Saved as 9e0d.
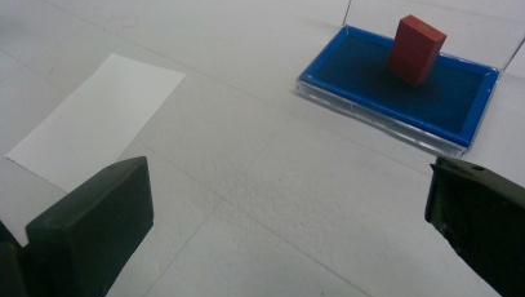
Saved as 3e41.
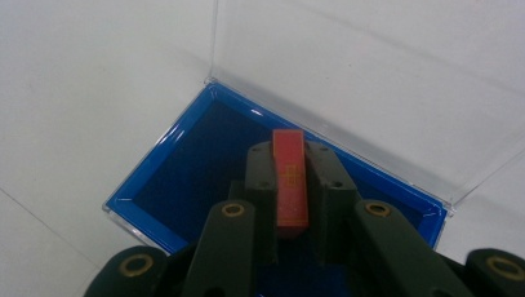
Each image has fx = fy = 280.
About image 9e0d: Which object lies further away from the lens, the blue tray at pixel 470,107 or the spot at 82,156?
The spot at 82,156.
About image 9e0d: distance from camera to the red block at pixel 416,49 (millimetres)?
201 mm.
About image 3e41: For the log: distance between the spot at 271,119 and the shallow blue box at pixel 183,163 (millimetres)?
49 mm.
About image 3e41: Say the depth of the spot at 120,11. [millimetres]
202 mm.
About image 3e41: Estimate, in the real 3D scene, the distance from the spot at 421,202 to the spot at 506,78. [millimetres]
117 mm.
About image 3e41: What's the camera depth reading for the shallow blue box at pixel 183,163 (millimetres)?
137 mm.
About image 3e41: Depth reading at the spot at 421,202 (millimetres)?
125 mm.
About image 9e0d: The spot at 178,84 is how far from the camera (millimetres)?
275 mm.
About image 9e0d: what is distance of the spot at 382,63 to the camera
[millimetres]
239 mm.
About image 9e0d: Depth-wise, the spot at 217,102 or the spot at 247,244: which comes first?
The spot at 247,244.
